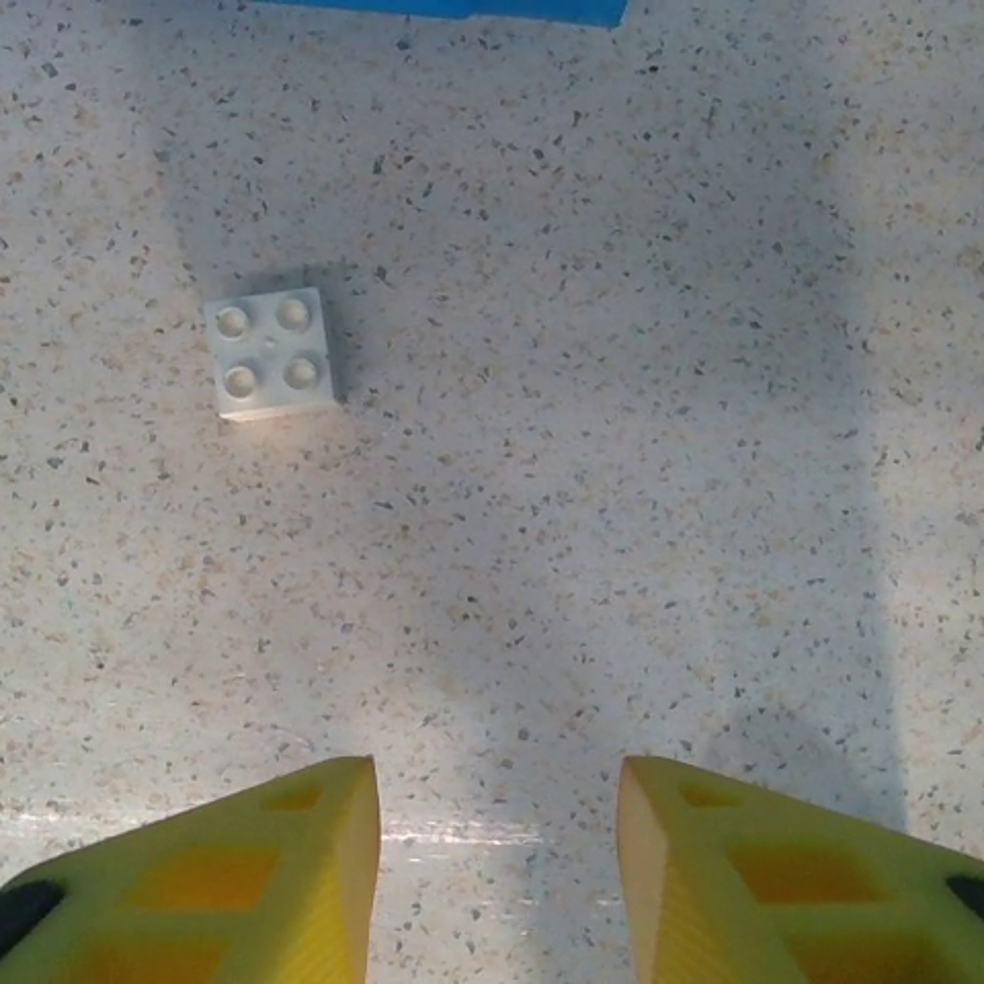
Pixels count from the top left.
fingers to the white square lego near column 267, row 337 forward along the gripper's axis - 6 inches
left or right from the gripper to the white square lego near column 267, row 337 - Left
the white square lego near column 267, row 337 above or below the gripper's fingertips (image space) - Above
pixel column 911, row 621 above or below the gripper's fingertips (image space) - Above
